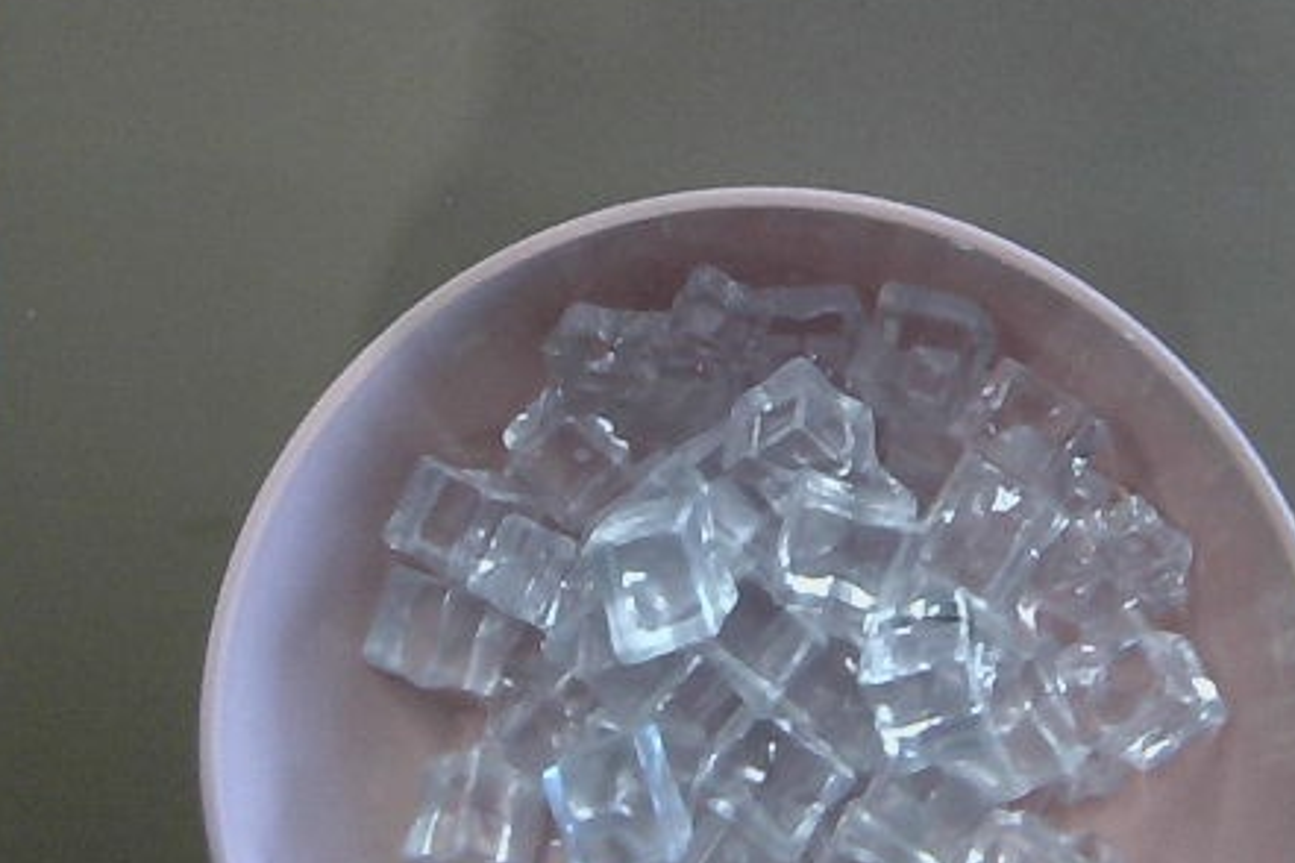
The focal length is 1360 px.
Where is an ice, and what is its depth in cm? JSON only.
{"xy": [477, 835], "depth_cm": 29.1}
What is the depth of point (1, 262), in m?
0.348
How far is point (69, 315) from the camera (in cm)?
34.8
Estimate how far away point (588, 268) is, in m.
0.259
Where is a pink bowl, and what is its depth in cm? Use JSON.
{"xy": [1231, 840], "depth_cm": 26.2}
